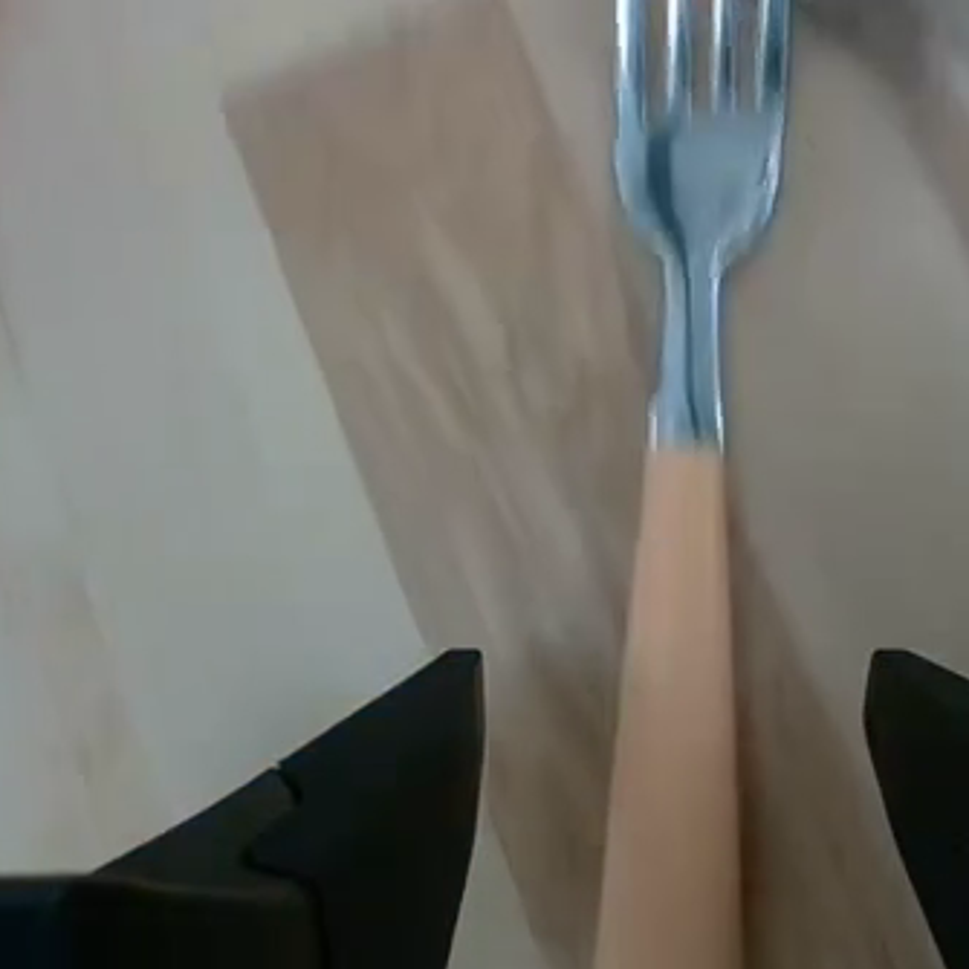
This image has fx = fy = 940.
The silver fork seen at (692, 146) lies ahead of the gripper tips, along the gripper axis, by 0.04 meters.
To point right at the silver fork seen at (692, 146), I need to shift 0.00 meters right and 0.06 meters up.
